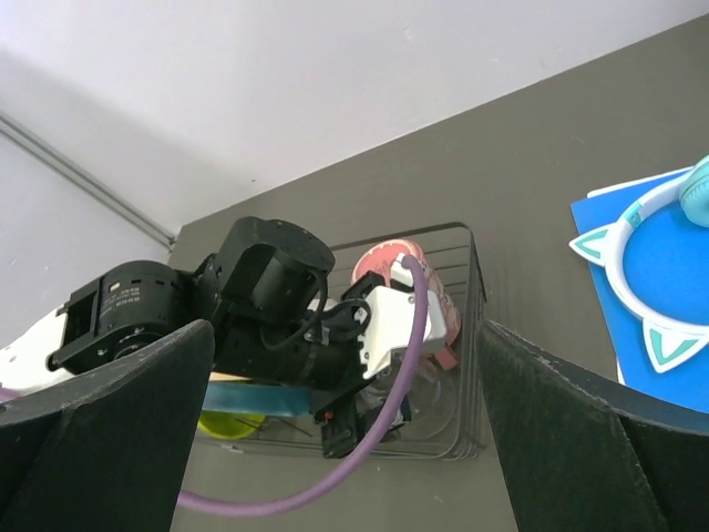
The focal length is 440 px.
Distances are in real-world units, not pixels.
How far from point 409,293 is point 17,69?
2.825ft

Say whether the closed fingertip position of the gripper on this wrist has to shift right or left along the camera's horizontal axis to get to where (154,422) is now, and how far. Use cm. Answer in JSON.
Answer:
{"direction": "left", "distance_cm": 4.4}

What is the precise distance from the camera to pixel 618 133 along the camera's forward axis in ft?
1.859

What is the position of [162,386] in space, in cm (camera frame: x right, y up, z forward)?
(-4.8, -2.9, 10.7)

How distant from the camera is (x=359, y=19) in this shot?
64.8 cm

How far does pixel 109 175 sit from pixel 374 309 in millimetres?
885

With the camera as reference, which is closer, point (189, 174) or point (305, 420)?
point (305, 420)

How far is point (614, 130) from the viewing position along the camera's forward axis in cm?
57.3

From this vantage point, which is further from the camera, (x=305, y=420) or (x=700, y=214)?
(x=305, y=420)

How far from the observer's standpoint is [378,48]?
26.87 inches

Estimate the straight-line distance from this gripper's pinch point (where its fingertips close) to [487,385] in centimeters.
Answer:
5.0

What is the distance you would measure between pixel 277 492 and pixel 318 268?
15.54 inches

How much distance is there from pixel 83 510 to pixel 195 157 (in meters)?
0.921

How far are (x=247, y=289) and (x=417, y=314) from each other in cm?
11.3

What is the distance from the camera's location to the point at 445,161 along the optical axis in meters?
0.713

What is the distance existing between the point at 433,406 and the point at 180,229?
860mm

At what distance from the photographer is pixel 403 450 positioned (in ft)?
1.605

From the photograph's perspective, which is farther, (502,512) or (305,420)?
(305,420)

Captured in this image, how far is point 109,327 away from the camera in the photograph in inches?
9.91

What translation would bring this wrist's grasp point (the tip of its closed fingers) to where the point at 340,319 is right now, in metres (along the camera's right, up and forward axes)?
(-0.008, -0.021, 0.208)

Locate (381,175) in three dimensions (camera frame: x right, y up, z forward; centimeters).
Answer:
(4.9, 16.9, 78.1)

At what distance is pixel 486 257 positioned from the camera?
22.50 inches

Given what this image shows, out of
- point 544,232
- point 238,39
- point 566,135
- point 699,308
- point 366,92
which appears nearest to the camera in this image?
point 699,308

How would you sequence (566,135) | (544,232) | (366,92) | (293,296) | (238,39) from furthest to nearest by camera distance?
(366,92) → (238,39) → (566,135) → (544,232) → (293,296)

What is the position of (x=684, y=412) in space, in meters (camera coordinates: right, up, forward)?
(0.058, -0.025, 0.076)

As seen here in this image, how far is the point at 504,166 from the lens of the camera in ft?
2.100

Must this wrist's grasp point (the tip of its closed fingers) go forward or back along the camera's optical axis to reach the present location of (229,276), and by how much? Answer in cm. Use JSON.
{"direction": "forward", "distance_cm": 12.6}
